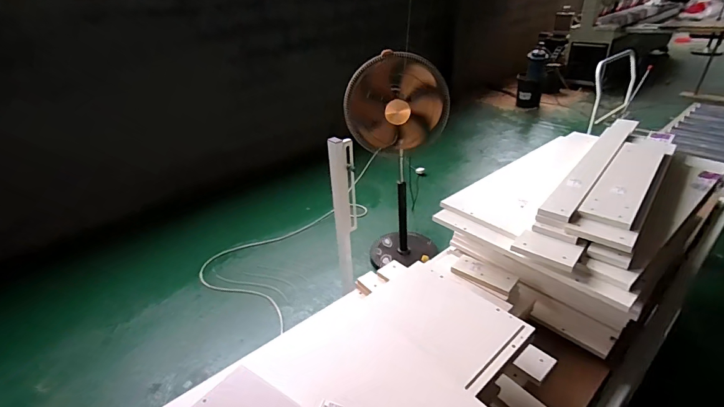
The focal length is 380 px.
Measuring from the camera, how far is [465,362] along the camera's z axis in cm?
85.2

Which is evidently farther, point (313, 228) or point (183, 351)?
point (313, 228)

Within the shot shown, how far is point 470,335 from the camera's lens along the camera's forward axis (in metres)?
0.869

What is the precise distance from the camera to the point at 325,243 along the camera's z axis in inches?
92.87

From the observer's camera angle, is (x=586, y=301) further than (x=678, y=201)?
No

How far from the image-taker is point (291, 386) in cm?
80.8

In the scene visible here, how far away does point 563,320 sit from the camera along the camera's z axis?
106.2 cm

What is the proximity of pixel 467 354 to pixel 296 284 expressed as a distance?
143.0 centimetres

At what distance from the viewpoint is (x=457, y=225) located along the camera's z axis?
3.729 feet

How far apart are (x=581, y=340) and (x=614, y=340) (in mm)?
77

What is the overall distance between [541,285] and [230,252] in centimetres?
191.0

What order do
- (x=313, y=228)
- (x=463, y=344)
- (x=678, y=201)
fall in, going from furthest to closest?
1. (x=313, y=228)
2. (x=678, y=201)
3. (x=463, y=344)

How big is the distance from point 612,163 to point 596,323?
1.782ft

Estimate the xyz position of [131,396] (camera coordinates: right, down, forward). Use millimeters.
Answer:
(-994, 830, 1640)

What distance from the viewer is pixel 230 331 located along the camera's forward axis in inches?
74.37

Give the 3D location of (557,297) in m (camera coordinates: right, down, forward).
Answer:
(0.547, 0.264, 1.066)

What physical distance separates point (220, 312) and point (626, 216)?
183.1cm

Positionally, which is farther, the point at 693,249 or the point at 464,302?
the point at 693,249

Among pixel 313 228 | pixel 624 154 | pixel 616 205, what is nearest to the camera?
pixel 616 205

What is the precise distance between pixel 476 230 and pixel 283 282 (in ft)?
4.582

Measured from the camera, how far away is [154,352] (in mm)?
1802

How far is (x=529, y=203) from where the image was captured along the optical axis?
3.934 ft

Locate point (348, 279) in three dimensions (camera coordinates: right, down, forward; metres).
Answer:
(-0.056, 0.315, 1.587)
